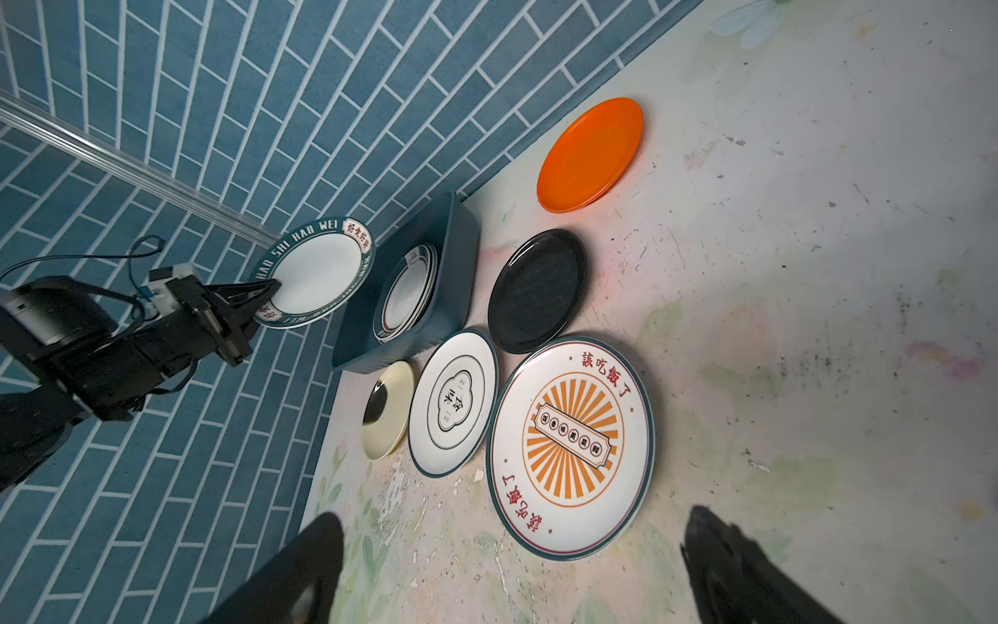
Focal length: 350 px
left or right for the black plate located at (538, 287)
Right, no doubt.

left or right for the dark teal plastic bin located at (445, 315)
Left, no doubt.

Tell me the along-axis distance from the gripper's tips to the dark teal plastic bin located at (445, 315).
Around 380 mm to go.

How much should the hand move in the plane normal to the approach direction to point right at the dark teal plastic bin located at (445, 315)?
Shift 80 mm left and 119 mm down.

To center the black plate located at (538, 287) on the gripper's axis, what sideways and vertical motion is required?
You'd move 44 mm right and 66 mm down.

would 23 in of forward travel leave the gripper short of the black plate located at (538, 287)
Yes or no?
no

